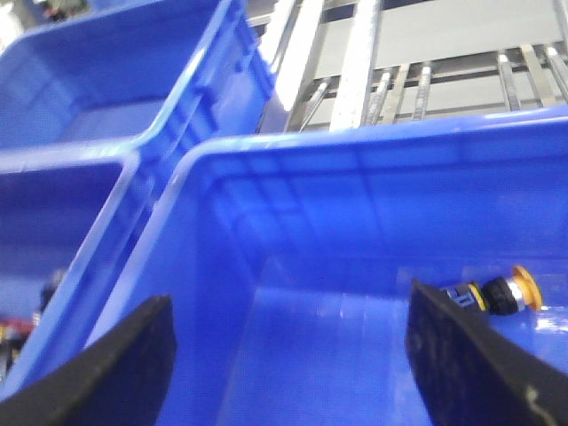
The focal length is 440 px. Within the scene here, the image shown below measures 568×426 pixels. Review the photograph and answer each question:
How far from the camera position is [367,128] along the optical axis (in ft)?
1.022

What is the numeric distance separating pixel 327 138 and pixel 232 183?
102 millimetres

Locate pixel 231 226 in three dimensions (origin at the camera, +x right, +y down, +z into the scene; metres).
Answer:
(-0.047, 0.022, 0.407)

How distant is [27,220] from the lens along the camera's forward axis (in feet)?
1.757

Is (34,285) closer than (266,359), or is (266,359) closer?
(266,359)

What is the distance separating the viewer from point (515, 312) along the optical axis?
34.5cm

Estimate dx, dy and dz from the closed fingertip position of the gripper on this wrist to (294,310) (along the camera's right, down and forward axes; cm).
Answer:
(0.9, 7.1, 30.4)

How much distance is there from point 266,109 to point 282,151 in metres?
0.304

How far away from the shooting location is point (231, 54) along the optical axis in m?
0.533

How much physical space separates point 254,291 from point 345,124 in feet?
0.871

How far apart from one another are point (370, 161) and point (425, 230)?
9.4 cm

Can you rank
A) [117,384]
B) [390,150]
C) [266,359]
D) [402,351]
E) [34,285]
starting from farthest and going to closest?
[34,285], [266,359], [402,351], [390,150], [117,384]

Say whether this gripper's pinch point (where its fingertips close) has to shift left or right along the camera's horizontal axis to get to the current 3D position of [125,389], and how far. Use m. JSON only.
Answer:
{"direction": "left", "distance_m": 0.033}

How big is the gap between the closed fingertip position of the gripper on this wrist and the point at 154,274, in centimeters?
21.5

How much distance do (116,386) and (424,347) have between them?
0.068 m

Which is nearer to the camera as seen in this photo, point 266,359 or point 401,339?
point 401,339

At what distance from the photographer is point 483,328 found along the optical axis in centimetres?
8.9

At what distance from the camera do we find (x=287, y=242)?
1.442ft

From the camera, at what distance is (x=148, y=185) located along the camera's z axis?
0.396m

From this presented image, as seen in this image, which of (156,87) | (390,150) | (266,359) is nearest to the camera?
(390,150)

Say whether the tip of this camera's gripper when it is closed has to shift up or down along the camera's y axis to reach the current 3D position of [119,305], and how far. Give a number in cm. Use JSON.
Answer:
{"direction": "down", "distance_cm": 3.5}

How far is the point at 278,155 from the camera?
339 millimetres

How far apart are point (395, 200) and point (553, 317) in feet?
0.500

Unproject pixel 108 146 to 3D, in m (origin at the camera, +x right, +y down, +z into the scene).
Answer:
(-0.161, -0.052, 0.411)

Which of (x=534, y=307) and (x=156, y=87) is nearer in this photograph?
(x=534, y=307)

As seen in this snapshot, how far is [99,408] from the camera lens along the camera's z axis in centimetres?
7.4

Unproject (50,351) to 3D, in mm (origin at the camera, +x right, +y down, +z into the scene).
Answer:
(-153, 98, 292)
